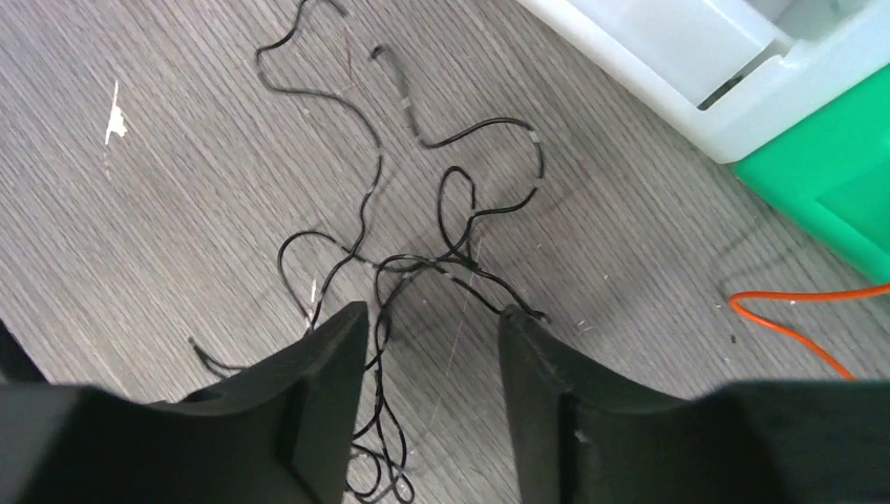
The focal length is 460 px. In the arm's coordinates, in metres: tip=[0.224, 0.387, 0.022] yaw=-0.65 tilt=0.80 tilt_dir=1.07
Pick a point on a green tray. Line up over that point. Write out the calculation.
Green tray: pixel (841, 189)
Spot straight below the gripper: (434, 307)
Error right in the image: about 0.098 m
Error up in the image: about 0.037 m
Image right, in the arm's axes = (cos(yaw), sin(yaw)) = (cos(-0.65), sin(-0.65)) = (0.796, -0.605)
Image up, in the arm's axes = (-sin(yaw), cos(yaw)) = (0.605, 0.796)
Move = error right * image right + error up * image up = 0.098 * (0.796, -0.605) + 0.037 * (0.605, 0.796) = (0.100, -0.030) m
New position = tip + move = (0.224, 0.387) + (0.100, -0.030) = (0.324, 0.357) m
Length of the move = sqrt(0.100^2 + (-0.030)^2) = 0.104 m
Already lined up (within 0.02 m)? 0.104 >= 0.02, so no
